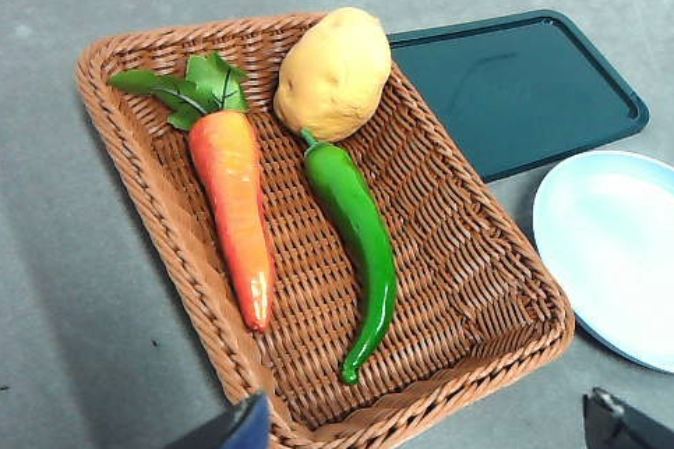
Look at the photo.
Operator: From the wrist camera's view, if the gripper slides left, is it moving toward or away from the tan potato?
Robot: Toward
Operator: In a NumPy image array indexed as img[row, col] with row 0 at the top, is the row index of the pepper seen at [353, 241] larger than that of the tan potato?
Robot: Yes
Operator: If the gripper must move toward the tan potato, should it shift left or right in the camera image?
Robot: Left
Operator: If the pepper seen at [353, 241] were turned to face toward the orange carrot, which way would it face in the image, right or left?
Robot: Left
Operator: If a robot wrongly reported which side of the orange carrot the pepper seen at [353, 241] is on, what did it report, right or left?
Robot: Left
